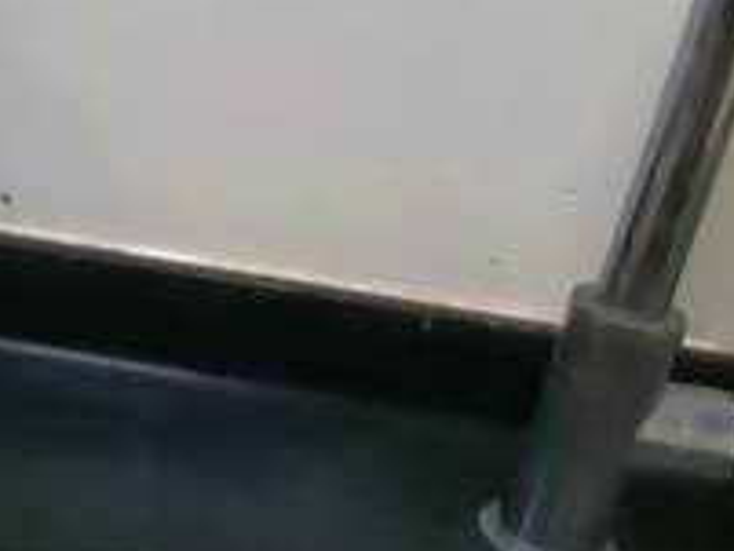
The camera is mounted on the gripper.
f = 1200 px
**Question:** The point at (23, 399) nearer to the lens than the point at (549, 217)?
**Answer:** yes

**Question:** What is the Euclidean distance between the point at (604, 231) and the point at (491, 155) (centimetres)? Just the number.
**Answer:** 5.8

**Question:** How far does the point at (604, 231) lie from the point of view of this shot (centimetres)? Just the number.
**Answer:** 52.2

